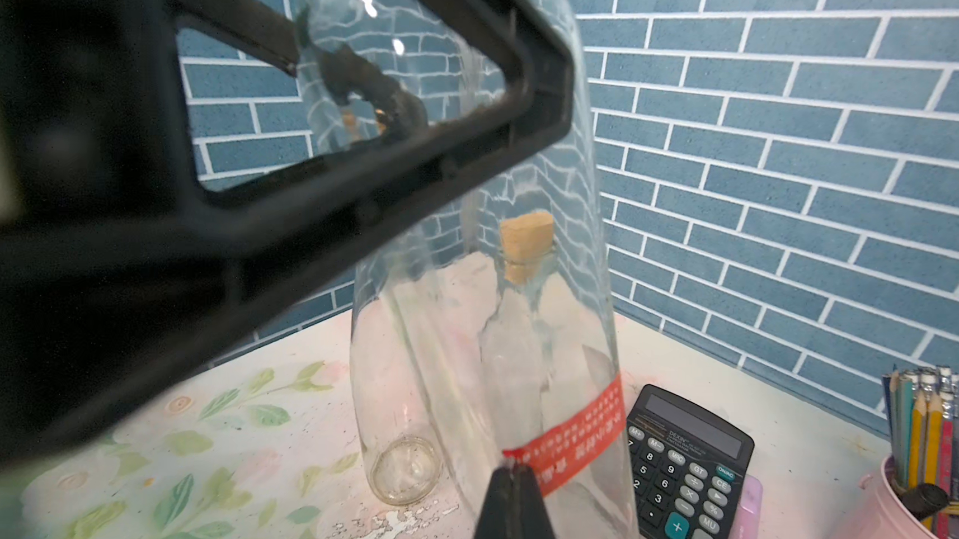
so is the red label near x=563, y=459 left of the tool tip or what No
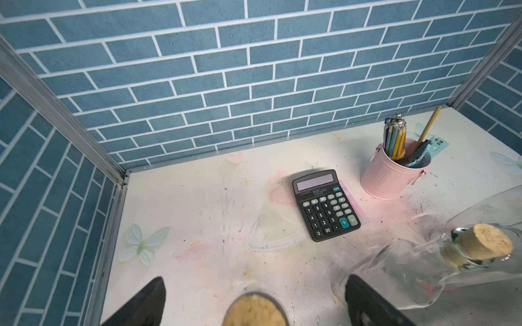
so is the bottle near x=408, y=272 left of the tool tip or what No
